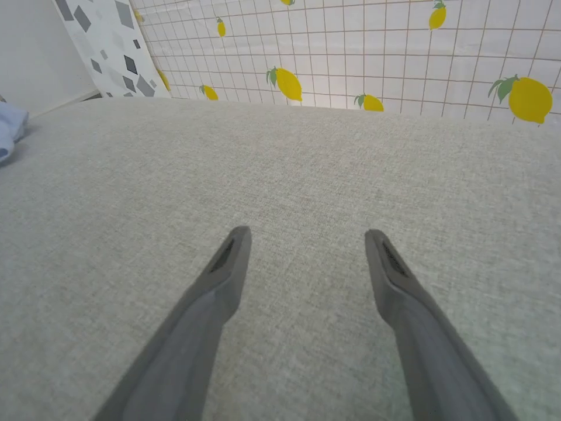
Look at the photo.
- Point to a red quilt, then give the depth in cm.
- The camera can't see the red quilt from here.
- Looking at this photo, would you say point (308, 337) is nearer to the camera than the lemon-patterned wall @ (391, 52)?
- Yes
